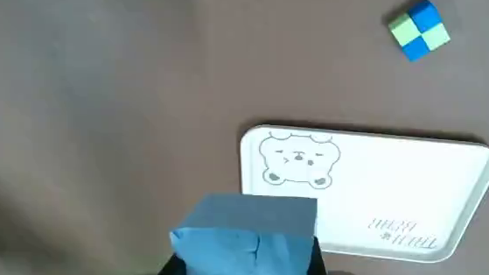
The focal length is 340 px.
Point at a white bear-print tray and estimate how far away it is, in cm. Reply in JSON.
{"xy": [398, 198], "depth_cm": 45.6}
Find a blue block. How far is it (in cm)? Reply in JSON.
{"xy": [423, 14], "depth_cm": 30.5}
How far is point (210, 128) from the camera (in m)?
0.431
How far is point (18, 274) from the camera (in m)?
0.703
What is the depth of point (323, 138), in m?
0.416
